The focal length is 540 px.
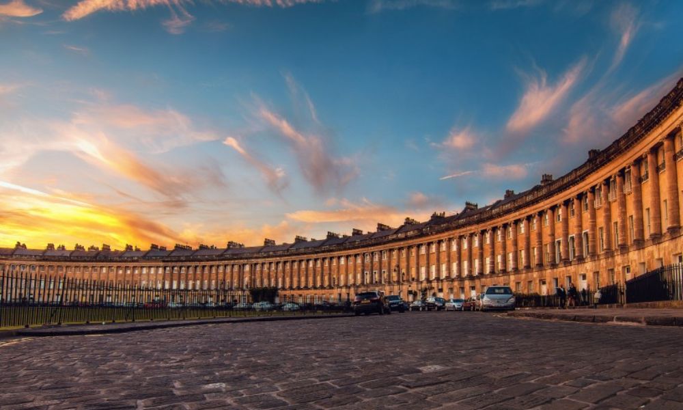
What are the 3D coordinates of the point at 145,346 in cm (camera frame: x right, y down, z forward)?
(-441, 317, 1218)

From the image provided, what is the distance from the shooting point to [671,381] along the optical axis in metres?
5.79

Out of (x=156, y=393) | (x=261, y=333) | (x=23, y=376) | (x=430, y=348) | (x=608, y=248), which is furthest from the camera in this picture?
(x=608, y=248)

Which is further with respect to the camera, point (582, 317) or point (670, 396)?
point (582, 317)

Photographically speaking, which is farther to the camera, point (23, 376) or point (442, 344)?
point (442, 344)

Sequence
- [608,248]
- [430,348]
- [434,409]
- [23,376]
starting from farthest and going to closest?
[608,248] > [430,348] > [23,376] > [434,409]

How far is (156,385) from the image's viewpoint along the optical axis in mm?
6293

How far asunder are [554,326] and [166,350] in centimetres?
1125

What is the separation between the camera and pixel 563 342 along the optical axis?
1071 centimetres

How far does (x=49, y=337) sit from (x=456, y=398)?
14359mm

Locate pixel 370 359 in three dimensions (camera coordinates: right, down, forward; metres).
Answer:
(0.45, 2.41, 8.47)

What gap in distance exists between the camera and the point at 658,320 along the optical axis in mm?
14805

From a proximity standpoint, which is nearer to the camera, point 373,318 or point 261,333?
point 261,333

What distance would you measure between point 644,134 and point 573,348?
32760 mm

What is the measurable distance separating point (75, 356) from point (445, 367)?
688 centimetres

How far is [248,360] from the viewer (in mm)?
8734

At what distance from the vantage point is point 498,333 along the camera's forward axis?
13633 millimetres

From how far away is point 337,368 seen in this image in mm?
7371

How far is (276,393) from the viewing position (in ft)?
18.4

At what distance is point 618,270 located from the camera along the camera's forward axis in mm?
39469

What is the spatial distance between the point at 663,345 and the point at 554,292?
4452cm

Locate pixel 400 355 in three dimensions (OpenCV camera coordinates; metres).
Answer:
(0.96, 2.46, 8.85)

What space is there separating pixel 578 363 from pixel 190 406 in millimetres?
5224
